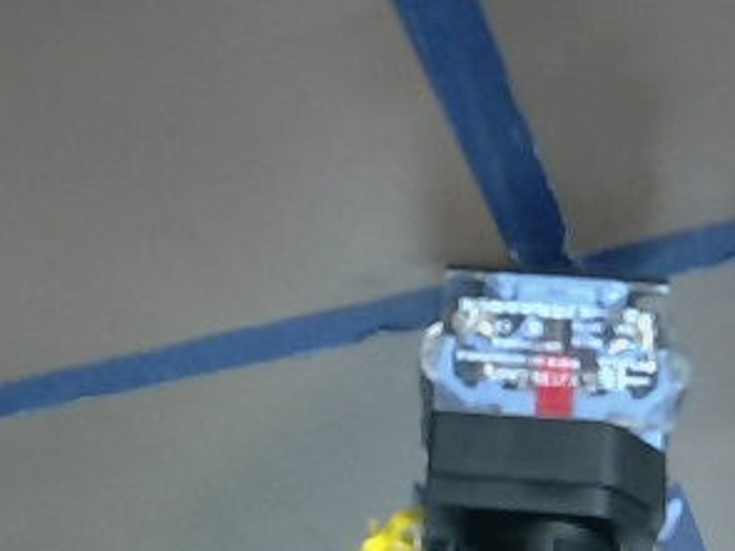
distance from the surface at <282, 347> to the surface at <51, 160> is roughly 2.0in
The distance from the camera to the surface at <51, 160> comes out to 6.7in.
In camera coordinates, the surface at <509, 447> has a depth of 5.6in.
